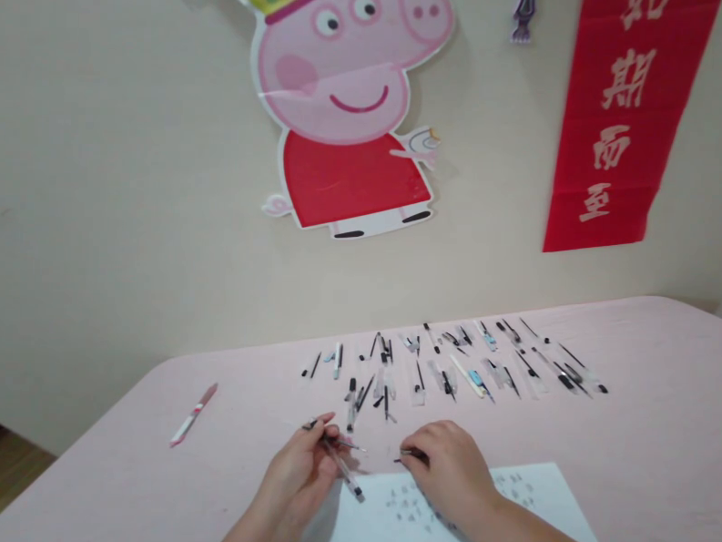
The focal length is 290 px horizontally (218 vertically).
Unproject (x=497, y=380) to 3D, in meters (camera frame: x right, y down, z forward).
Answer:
(0.234, 0.249, 0.464)

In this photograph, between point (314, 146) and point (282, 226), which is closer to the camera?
point (314, 146)

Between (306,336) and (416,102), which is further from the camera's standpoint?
(306,336)

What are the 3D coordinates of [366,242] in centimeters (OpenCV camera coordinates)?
(1.3, -7.3, 55.0)

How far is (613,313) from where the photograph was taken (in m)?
0.58

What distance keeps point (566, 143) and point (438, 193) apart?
0.774ft

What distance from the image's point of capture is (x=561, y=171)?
466 millimetres

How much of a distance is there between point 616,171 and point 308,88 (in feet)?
1.77

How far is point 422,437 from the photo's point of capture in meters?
0.35

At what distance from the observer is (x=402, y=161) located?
1.489 ft

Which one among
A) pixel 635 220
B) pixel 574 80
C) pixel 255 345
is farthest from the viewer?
pixel 255 345

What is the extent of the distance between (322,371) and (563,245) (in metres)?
0.60

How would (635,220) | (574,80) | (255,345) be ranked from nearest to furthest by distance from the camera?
(574,80), (635,220), (255,345)

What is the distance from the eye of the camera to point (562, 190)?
486mm

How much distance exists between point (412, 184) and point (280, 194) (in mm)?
221

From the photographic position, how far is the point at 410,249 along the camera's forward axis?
1.840 feet

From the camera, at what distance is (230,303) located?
62.8cm

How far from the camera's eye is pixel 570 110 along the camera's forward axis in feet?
1.35

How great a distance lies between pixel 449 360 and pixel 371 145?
51.7cm

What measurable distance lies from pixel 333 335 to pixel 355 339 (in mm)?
60

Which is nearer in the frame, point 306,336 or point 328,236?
point 328,236

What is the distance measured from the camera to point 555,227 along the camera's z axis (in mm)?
525

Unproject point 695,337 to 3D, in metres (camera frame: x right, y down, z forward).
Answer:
(0.639, 0.168, 0.470)
